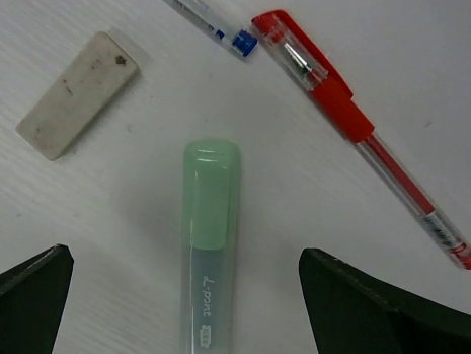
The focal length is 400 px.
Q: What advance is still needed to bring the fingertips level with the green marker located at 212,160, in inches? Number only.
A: 1.8
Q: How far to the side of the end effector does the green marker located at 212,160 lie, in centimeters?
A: right: 1.2
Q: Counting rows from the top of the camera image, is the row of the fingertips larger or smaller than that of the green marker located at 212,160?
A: larger
